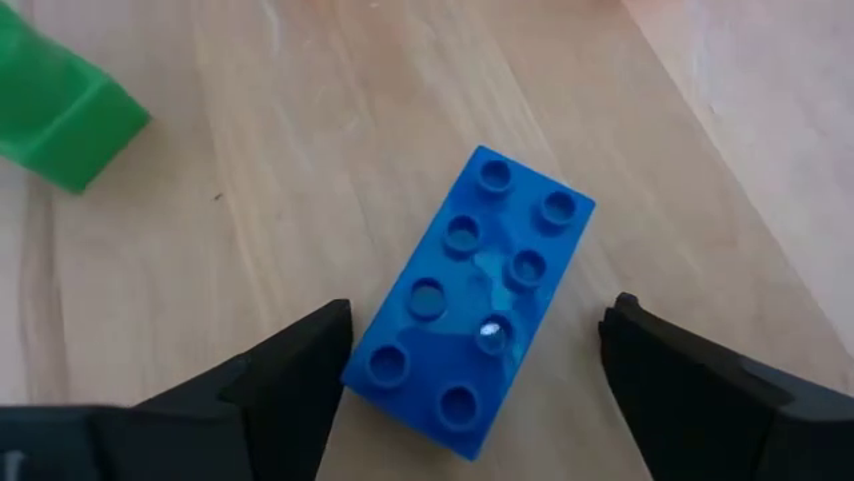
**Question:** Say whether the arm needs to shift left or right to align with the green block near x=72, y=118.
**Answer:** left

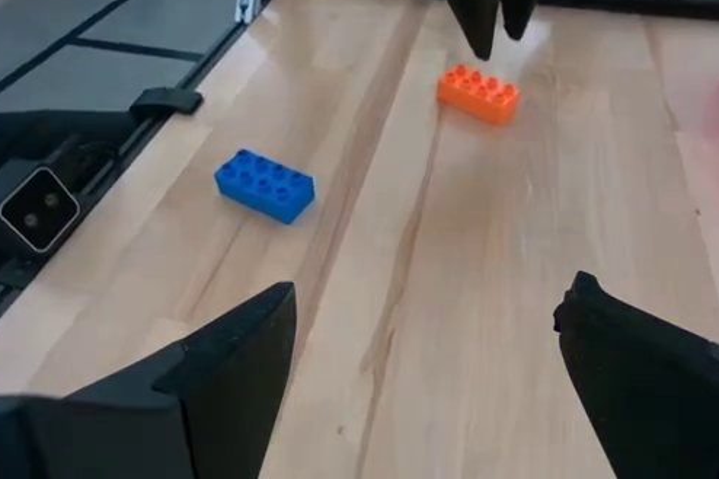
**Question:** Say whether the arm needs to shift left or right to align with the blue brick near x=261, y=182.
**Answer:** left

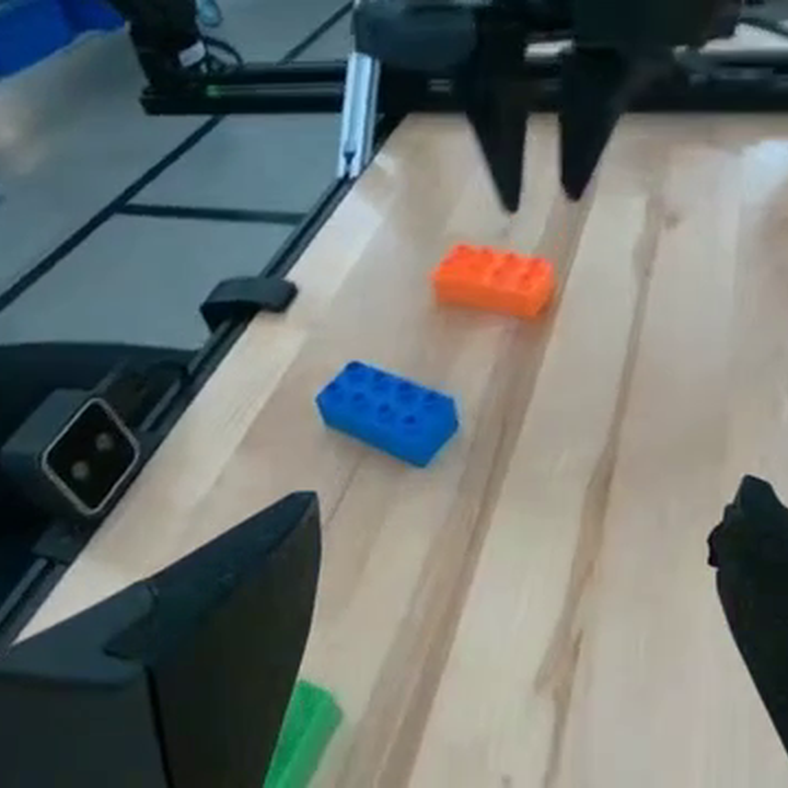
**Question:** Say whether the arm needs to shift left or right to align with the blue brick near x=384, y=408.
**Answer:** left

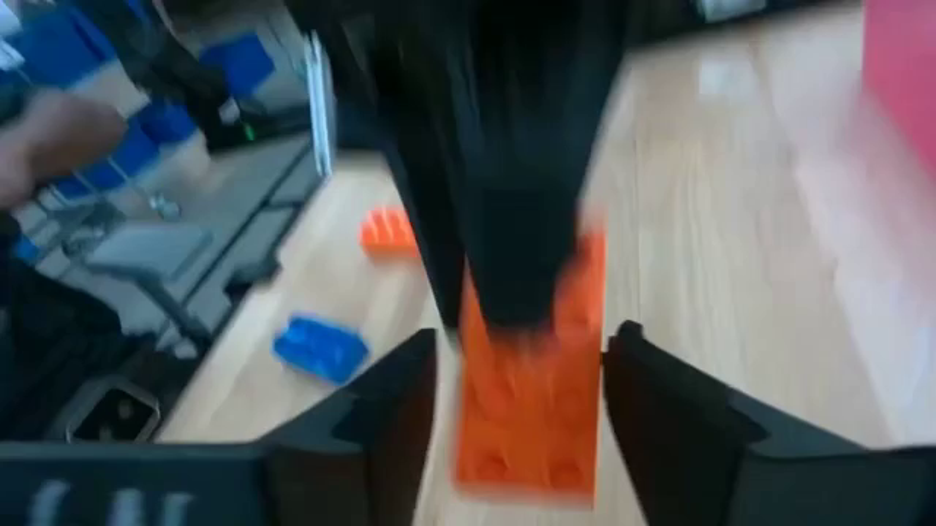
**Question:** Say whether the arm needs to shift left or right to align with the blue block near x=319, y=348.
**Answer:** left

